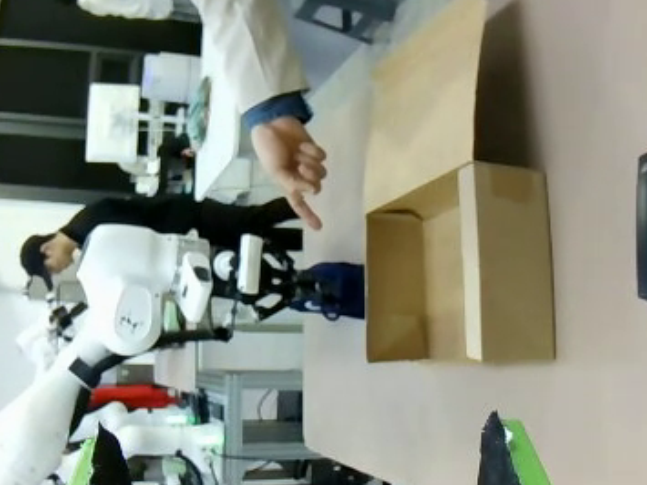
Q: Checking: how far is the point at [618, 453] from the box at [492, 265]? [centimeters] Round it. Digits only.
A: 20
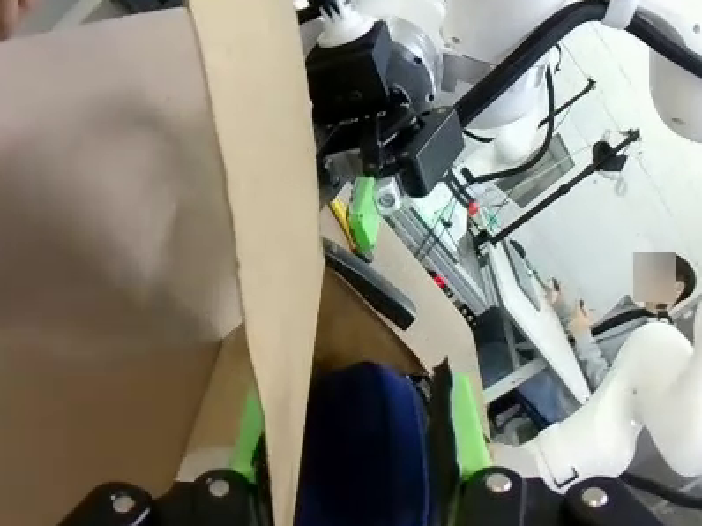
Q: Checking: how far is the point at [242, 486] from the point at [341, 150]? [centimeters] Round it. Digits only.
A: 30
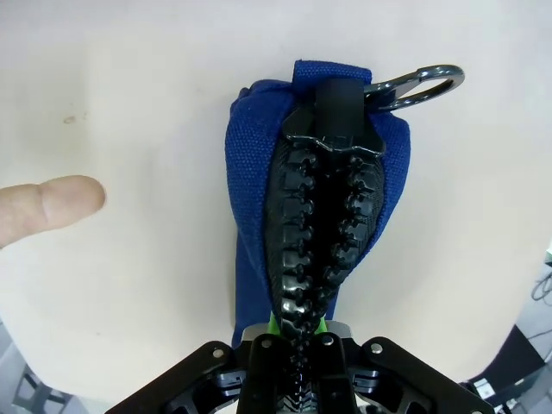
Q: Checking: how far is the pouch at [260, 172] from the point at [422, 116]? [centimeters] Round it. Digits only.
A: 14
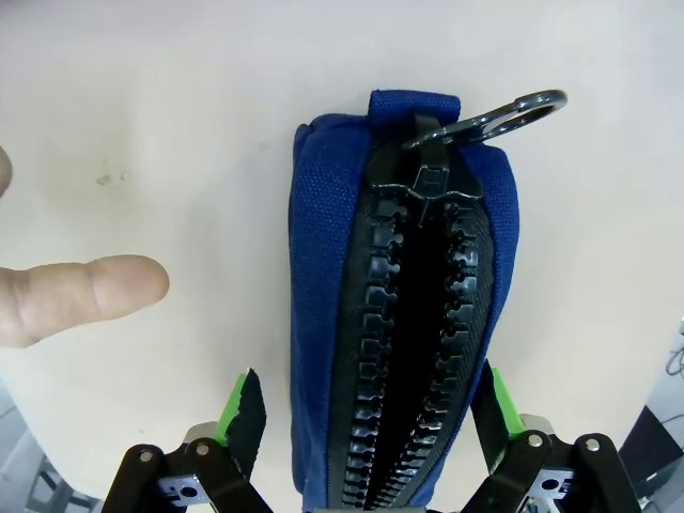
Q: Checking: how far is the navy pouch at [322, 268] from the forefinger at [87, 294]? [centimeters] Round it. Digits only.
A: 7
